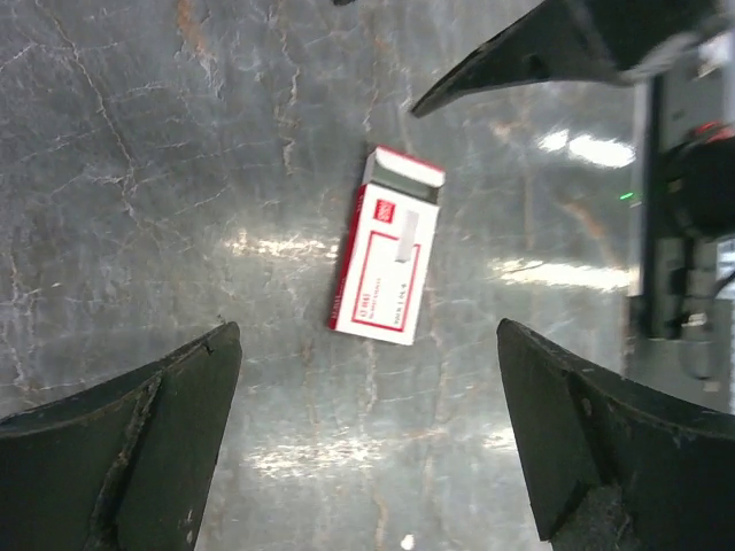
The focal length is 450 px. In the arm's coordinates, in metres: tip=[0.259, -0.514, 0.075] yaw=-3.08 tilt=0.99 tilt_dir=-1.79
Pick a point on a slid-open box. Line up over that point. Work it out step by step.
Slid-open box: pixel (394, 218)
Spot straight below the gripper: (317, 327)
Error right in the picture ≈ 0.034 m
Error up in the picture ≈ 0.051 m
Picture right, in the arm's axes = (cos(yaw), sin(yaw)) = (cos(-3.08), sin(-3.08)) = (-0.998, -0.062)
Picture up, in the arm's axes = (-sin(yaw), cos(yaw)) = (0.062, -0.998)
Move = error right × picture right + error up × picture up = 0.034 × (-0.998, -0.062) + 0.051 × (0.062, -0.998) = (-0.031, -0.053) m
New position = tip + move = (0.259, -0.514) + (-0.031, -0.053) = (0.228, -0.567) m
Distance to move = √((-0.031)² + (-0.053)²) = 0.061 m
Already lined up (within 0.02 m)? 0.061 ≥ 0.02, so no
